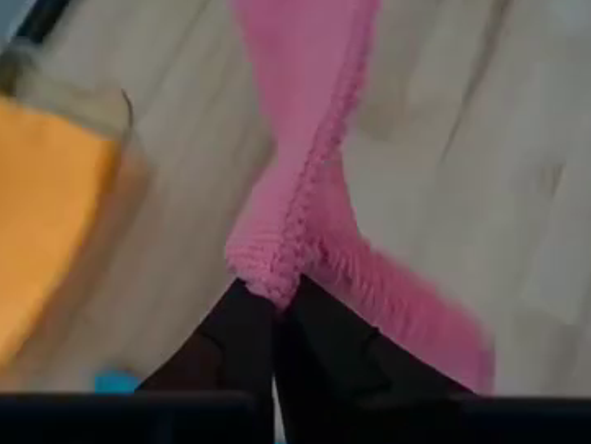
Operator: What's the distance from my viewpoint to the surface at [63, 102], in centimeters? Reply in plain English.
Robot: Somewhere near 46.1 cm.
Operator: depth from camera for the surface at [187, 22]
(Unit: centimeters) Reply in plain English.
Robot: It's about 48.9 cm away.
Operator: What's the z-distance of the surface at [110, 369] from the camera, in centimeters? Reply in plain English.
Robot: Around 39.8 cm.
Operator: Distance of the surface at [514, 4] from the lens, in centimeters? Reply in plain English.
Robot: It's about 50.1 cm away.
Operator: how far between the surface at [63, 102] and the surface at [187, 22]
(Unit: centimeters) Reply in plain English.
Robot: Roughly 13.9 cm in a straight line.
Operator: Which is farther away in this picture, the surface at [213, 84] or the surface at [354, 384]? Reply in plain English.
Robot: I think the surface at [213, 84].
